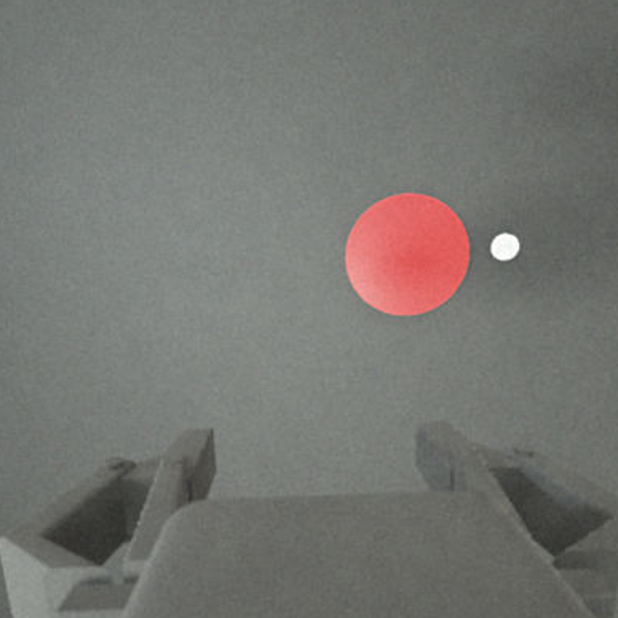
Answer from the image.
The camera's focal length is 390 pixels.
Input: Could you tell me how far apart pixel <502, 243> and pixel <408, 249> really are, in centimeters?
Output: 7.1
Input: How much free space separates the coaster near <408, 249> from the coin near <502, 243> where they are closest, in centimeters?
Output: 1.7
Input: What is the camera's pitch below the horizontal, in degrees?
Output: 77
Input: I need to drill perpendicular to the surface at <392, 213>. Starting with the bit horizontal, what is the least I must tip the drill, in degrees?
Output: 90
